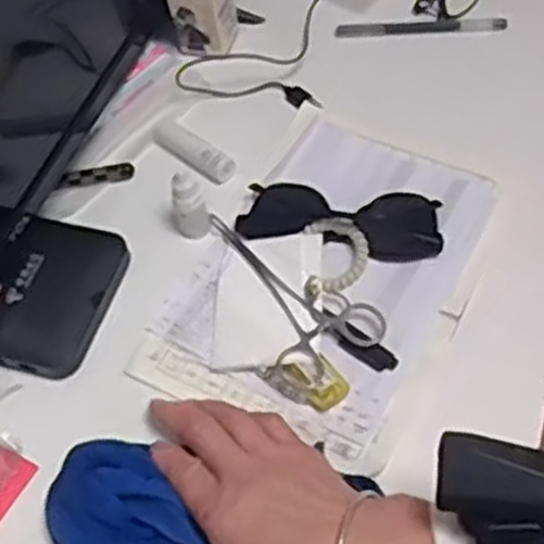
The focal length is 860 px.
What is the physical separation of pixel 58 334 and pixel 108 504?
13.0 cm

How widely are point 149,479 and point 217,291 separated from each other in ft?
0.450

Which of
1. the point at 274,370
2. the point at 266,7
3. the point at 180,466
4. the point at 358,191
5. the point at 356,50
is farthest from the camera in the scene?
the point at 266,7

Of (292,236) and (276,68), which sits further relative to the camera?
(276,68)

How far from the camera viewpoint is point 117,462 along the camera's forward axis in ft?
1.624

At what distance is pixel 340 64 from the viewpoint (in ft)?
2.269

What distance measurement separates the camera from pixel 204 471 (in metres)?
0.483

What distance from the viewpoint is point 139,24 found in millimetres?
693

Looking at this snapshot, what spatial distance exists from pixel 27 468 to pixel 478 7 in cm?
49.8

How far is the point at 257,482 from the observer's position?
461 mm

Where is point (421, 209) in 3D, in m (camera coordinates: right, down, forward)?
(0.104, -0.044, 0.590)

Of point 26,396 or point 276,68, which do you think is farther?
point 276,68

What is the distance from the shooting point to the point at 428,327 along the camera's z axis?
22.15 inches

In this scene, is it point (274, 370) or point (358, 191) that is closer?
point (274, 370)

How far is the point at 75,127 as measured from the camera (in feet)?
2.131

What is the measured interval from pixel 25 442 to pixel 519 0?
1.703 ft

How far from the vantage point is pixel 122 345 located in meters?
0.573

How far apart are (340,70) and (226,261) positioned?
20.5 cm

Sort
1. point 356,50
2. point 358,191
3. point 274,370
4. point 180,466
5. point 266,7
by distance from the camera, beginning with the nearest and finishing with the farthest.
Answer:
point 180,466 < point 274,370 < point 358,191 < point 356,50 < point 266,7

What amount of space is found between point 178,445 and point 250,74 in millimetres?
315

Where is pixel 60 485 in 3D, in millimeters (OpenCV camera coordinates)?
(-115, 116, 488)

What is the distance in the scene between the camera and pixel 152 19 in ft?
2.245

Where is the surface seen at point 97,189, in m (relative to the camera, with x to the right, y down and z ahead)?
(-0.127, -0.061, 0.637)
